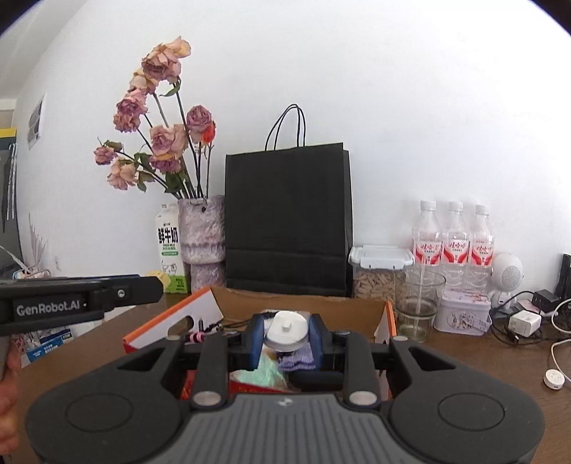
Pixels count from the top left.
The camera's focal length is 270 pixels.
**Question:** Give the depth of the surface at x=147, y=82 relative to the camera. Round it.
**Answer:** From the viewpoint of this photo, the surface at x=147, y=82 is 0.41 m away.

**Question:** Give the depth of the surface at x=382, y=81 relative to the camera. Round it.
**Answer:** From the viewpoint of this photo, the surface at x=382, y=81 is 0.45 m away.

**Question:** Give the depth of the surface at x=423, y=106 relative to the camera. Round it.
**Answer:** From the viewpoint of this photo, the surface at x=423, y=106 is 0.44 m away.

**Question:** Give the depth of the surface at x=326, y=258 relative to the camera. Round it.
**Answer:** From the viewpoint of this photo, the surface at x=326, y=258 is 0.47 m away.

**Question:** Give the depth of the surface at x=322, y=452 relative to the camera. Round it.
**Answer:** From the viewpoint of this photo, the surface at x=322, y=452 is 0.04 m away.

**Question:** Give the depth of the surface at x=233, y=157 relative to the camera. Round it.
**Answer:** From the viewpoint of this photo, the surface at x=233, y=157 is 0.51 m away.

